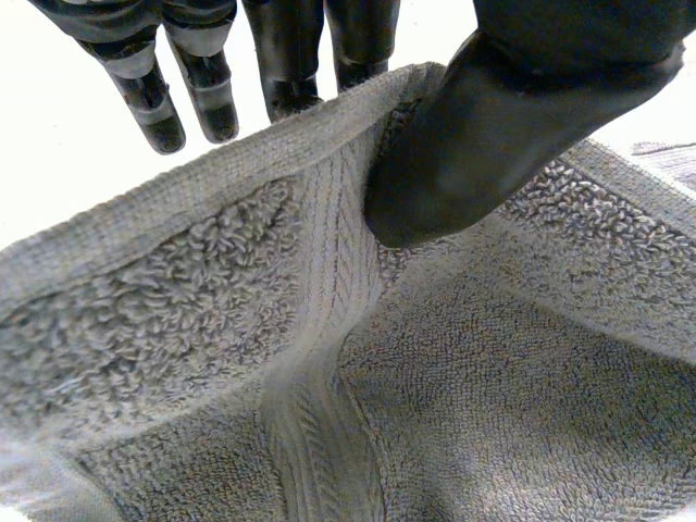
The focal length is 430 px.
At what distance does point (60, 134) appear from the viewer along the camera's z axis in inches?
23.00

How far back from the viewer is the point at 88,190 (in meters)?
0.61

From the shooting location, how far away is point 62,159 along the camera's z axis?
0.59 meters

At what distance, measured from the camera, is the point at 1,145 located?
1.868ft

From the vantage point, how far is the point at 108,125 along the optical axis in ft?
1.96

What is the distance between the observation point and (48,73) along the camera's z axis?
0.56 m

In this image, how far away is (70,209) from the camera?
0.61 m

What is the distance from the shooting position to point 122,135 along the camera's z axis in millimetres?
605

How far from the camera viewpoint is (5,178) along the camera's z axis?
1.909 feet
